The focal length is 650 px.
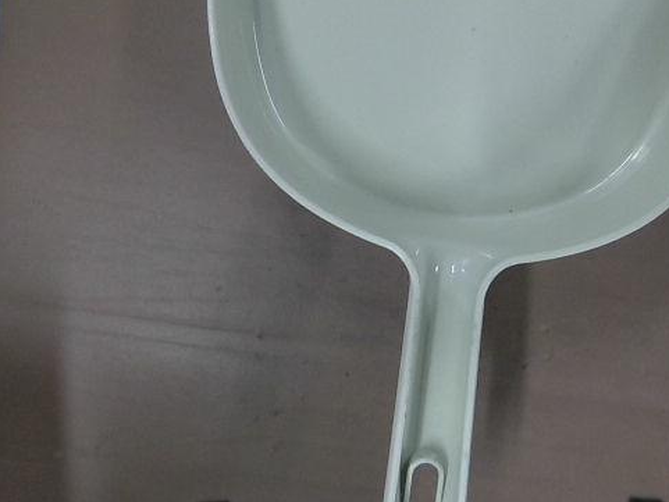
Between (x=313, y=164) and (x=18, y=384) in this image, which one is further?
(x=18, y=384)

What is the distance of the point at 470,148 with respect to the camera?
31.0cm

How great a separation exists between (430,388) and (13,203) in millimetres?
225

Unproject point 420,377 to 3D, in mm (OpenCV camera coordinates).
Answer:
(33, 49, 246)

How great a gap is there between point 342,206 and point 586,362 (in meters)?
0.148

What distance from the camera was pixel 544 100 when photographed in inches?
11.96

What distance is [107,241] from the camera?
1.078 ft

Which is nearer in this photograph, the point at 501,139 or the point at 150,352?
the point at 501,139

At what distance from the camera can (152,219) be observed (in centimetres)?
32.6

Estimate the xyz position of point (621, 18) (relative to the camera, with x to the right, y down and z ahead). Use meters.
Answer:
(0.133, -0.108, 0.296)

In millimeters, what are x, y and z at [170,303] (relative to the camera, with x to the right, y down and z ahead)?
(-82, 27, 329)

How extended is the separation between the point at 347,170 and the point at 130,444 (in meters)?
0.180

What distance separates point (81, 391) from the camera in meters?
0.337

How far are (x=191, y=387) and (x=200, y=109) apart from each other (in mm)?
138

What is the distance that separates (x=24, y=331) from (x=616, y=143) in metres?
0.306

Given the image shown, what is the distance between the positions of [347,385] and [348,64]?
0.157m

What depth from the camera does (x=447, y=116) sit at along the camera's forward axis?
30.9 centimetres

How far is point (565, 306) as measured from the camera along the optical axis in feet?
1.030

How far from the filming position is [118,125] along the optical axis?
32.3cm

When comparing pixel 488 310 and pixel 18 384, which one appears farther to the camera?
pixel 18 384

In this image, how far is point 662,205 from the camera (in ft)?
0.809
